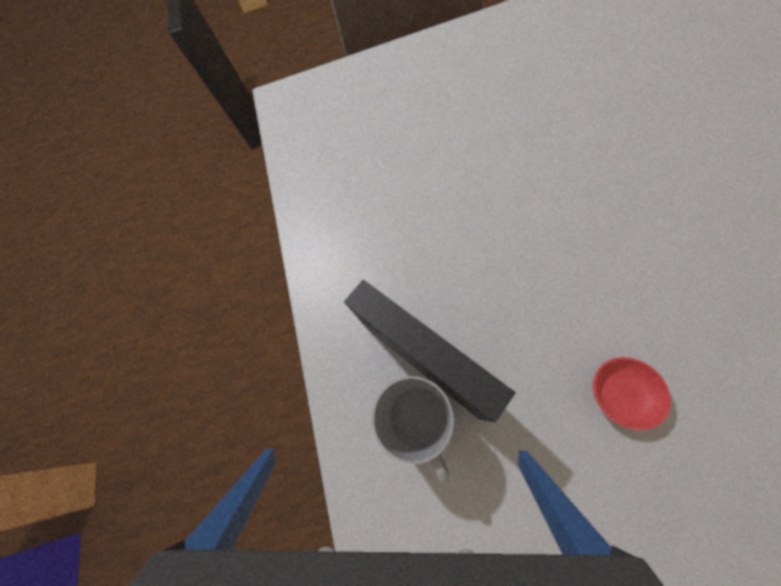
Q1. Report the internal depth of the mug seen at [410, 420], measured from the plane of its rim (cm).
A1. 10.4

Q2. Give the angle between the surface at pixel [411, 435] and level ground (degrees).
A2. 0

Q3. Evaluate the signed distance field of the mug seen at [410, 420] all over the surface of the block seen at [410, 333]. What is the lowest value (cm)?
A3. 0.6

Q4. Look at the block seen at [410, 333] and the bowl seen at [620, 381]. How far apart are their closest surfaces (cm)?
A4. 11.1

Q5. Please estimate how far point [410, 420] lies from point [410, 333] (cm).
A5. 15.4

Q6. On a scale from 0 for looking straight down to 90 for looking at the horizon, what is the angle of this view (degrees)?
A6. 22

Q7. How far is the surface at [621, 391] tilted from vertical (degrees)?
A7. 90

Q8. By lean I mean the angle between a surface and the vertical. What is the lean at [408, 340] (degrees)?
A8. 90

